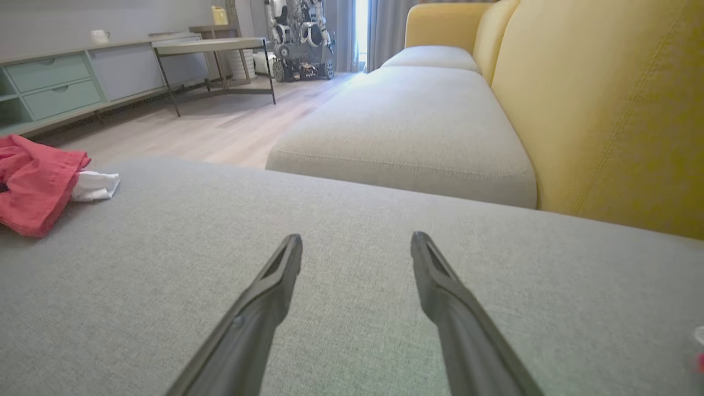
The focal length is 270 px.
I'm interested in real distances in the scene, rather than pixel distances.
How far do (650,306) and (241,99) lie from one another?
276.0 centimetres

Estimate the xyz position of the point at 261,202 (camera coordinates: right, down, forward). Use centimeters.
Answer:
(-11.0, -2.0, 32.6)

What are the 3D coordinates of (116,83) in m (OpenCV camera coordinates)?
(-1.638, -0.944, 1.811)

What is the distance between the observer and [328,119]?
662 mm

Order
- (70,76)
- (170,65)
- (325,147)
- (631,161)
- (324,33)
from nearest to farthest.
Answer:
(631,161)
(325,147)
(70,76)
(170,65)
(324,33)

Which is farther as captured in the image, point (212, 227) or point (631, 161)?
point (631, 161)

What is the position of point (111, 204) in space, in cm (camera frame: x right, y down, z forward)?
(-30.7, -1.9, 33.6)

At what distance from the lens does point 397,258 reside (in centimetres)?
23.9

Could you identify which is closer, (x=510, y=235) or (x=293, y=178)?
(x=510, y=235)

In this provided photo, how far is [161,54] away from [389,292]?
7.700 ft

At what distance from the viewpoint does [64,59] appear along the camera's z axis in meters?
1.511

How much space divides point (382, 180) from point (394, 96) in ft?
1.399

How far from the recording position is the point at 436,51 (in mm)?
1938

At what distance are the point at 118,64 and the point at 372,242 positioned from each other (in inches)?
98.57

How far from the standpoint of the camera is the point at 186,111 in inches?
81.99

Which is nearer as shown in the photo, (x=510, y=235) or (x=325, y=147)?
(x=510, y=235)

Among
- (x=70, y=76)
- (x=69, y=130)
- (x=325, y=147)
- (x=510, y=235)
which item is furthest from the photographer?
(x=69, y=130)

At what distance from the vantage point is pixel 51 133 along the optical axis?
5.786 feet

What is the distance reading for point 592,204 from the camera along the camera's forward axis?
0.412 meters

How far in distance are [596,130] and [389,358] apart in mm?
448

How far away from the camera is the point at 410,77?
1064 millimetres

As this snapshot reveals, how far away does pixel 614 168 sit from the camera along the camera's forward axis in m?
0.374

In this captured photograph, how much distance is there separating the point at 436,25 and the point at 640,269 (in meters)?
2.714
